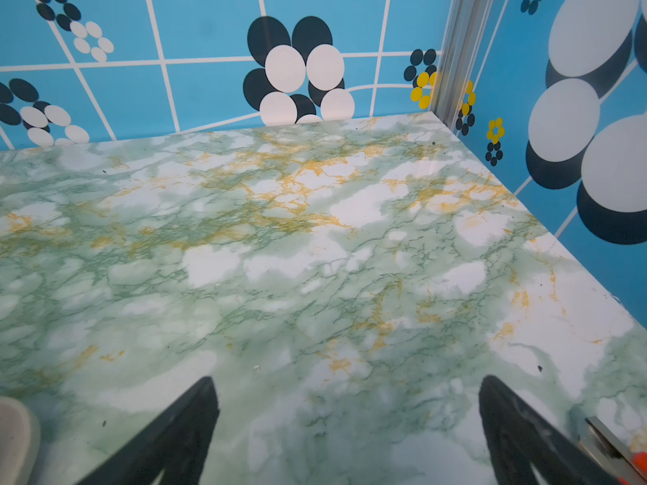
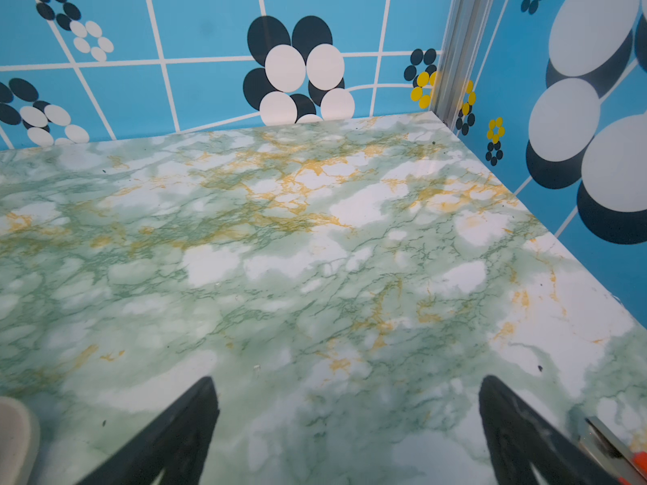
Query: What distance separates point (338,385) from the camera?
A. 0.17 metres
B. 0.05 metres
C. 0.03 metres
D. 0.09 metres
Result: A.
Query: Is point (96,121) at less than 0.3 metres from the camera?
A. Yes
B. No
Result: B.
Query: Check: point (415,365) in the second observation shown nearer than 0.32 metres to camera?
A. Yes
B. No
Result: A.
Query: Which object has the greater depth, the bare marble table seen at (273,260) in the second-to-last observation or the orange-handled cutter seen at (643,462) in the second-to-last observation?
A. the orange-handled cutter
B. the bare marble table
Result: B.
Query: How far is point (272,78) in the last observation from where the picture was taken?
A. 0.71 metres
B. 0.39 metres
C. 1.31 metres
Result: B.
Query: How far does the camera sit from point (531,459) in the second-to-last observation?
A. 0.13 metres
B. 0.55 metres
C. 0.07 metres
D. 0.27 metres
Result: C.
